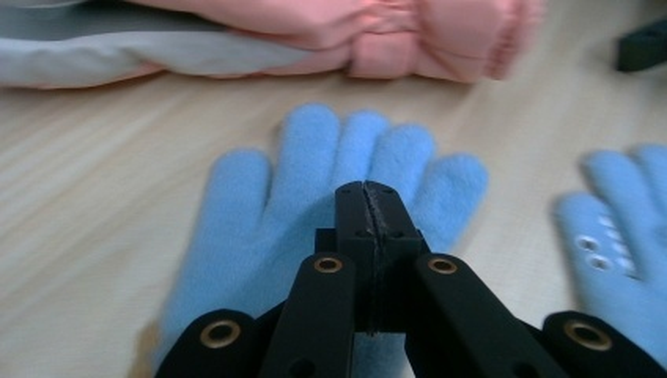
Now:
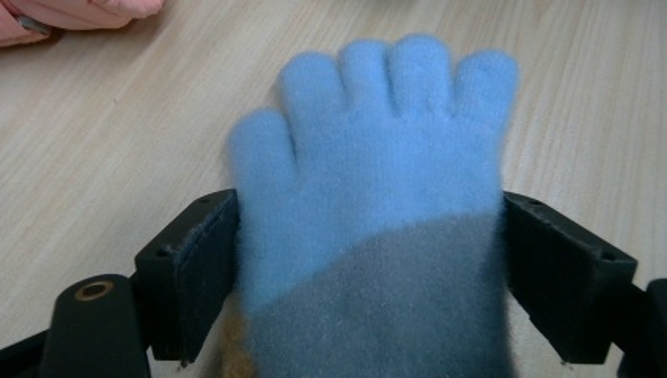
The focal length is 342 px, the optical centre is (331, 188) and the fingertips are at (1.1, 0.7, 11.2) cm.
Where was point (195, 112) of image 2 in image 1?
[514, 165]
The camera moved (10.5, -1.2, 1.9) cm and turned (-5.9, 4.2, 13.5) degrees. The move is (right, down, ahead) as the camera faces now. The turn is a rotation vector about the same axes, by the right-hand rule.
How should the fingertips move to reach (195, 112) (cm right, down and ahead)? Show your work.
In image 1: (514, 165)
Lens distortion: small
Without the rotation = (514, 165) rotated by (5.9, -4.2, -13.5) degrees = (472, 92)
Parallax in x = 472 - 195 = 277 px
Pixels from centre = 472 - 331 = 141 px
Depth = (focal length * move right - pixels from centre * move ahead) / parallax = (342 * 10.5 - 141 * 1.9) / 277 = (3591 - 267.9) / 277 = 3323.1 / 277 = 12.0 cm
Right of the camera = (x - centre x) * depth / focal length = (195 - 331) * 12.0 / 342 = -4.8 cm
Down from the camera = (y - centre y) * depth / focal length = (112 - 188) * 12.0 / 342 = -2.7 cm
From the fingertips = (right, down, depth) - fingertips = (-4.8, -2.7, 12.0) - (1.1, 0.7, 11.2) = (-5.9, -3.4, 0.8) cm
Is that point where the fingertips would close? no
